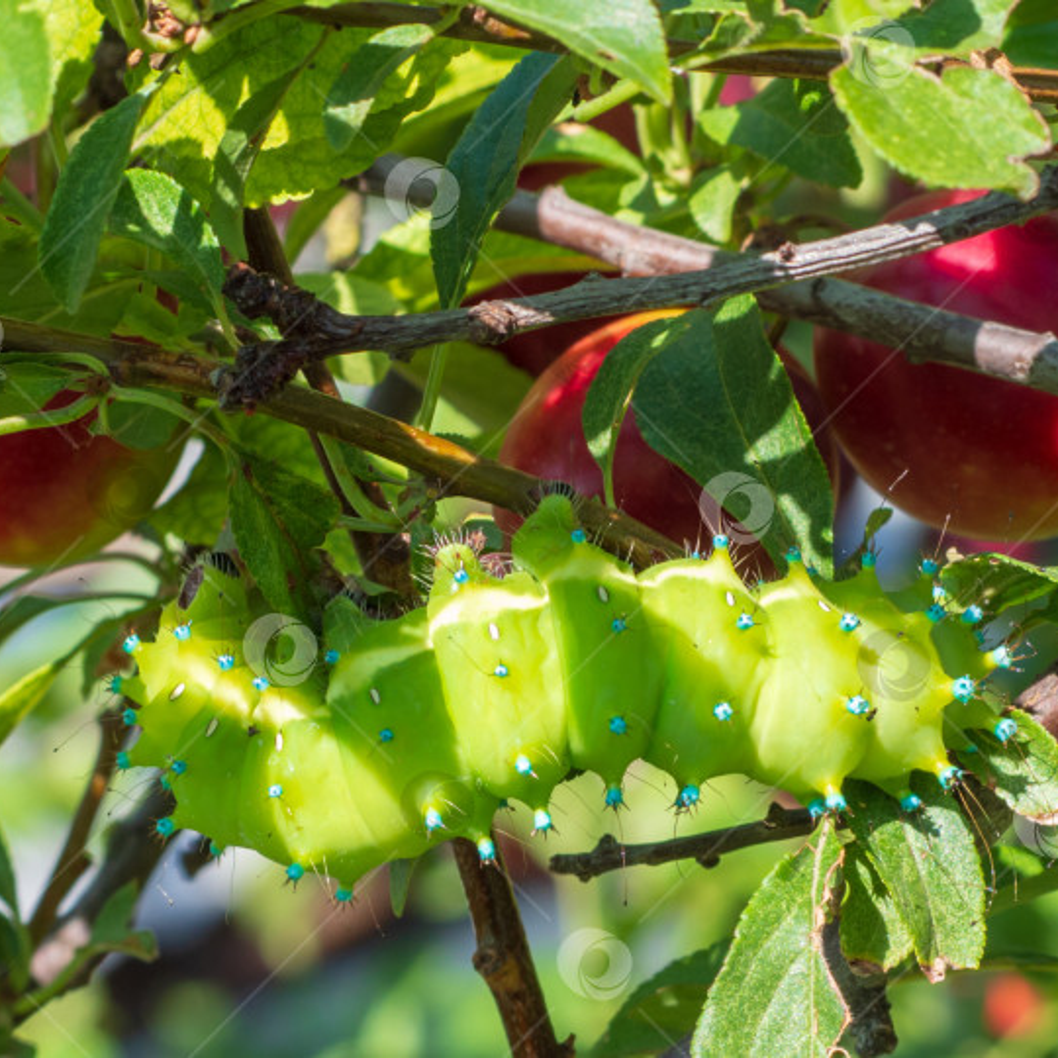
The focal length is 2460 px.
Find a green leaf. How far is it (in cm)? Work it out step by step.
Position in the image: (737, 430)
Edges: (674, 320), (819, 569)
Size in the image = sqrt((819 - 674)^2 + (569 - 320)^2) = 288 px
Physical size ≈ 3.2 cm
Distance from the camera = focal length * physical size / size in the image = 2460 * 3.2 / 288 = 27.3 cm
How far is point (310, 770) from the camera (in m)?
0.252
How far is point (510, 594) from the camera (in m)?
0.249
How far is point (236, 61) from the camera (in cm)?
25.8
